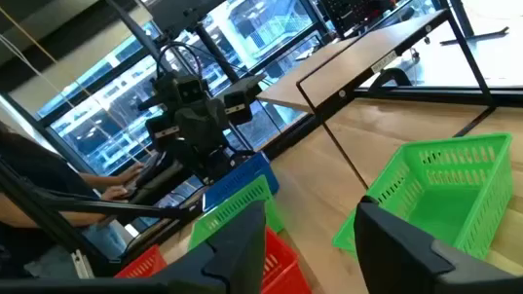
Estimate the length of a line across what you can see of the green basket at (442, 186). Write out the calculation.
Real size: about 11.8 cm
Edges: (398, 149), (506, 203)
Size in pixels = sqrt((506 - 398)^2 + (203 - 149)^2) = 121 px
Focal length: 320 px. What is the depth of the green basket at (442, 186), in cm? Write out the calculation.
Depth = focal length * real size / size in pixels = 320 * 11.8 / 121 = 31.2 cm
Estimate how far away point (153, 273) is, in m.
0.564
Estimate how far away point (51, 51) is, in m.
2.877
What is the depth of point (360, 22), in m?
2.566
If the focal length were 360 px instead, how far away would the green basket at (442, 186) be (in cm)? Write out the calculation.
Depth = focal length * real size / size in pixels = 360 * 11.8 / 121 = 35.1 cm
